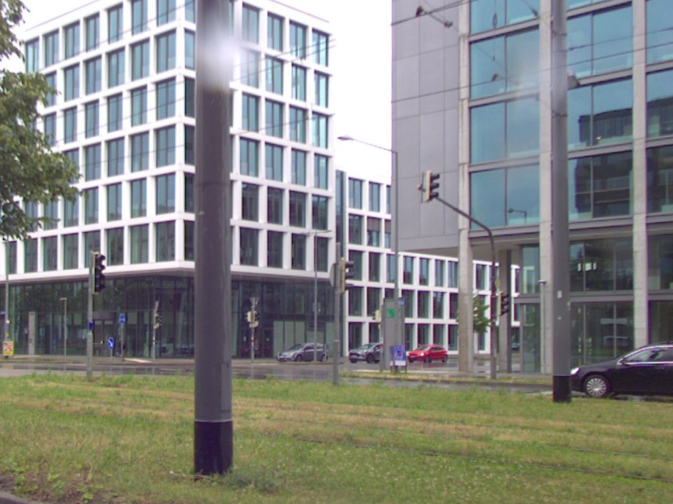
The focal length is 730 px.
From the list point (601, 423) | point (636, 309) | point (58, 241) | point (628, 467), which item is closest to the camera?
point (628, 467)

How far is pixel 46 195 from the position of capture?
8154mm

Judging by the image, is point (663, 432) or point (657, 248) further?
point (657, 248)

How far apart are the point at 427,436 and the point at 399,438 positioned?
51cm

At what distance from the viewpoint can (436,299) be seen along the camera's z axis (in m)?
80.1

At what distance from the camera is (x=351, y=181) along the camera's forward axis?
72.7m

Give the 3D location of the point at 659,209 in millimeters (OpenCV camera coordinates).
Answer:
(14577, -1757, 37457)

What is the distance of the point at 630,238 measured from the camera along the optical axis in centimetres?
3841

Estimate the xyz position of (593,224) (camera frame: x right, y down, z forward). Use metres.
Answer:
(12.16, -1.16, 38.65)

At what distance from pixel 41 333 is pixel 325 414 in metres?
55.0

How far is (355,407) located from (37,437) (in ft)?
24.9

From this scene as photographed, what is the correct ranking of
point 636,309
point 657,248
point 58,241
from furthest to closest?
point 58,241 > point 657,248 > point 636,309

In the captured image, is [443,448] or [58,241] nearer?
[443,448]

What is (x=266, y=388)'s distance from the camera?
18.9 meters

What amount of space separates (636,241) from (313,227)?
28.7 m

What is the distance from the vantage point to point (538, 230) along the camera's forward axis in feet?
130

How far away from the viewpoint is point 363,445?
9473mm

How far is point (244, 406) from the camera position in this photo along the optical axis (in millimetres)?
14786

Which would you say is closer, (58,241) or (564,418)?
(564,418)

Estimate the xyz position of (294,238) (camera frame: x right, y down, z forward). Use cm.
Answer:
(-358, -105, 6007)

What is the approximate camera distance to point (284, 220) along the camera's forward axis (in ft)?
195

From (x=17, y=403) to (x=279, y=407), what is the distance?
559 centimetres

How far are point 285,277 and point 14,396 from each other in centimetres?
4303
